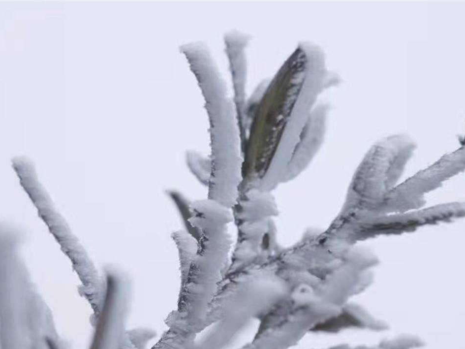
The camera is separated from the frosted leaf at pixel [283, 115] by 33.2cm.
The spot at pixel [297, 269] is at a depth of 32.5cm.
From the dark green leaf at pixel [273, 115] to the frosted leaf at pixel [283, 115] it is 0.3cm.
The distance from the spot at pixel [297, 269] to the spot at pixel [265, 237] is 2.2cm.
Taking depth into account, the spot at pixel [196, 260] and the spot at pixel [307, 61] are 6.7cm apart.
